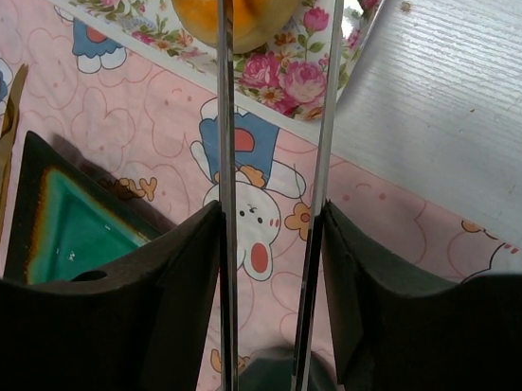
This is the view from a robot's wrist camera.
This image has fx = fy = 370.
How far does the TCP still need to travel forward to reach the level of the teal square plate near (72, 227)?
I'd say 8.9 cm.
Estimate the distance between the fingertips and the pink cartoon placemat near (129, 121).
About 19.9 cm.
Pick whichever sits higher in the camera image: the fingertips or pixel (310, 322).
In the camera image, the fingertips appear higher than pixel (310, 322).
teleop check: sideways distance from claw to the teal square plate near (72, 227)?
19.2 cm to the left, approximately.
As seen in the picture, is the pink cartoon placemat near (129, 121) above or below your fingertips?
In the picture, the pink cartoon placemat near (129, 121) is above the fingertips.
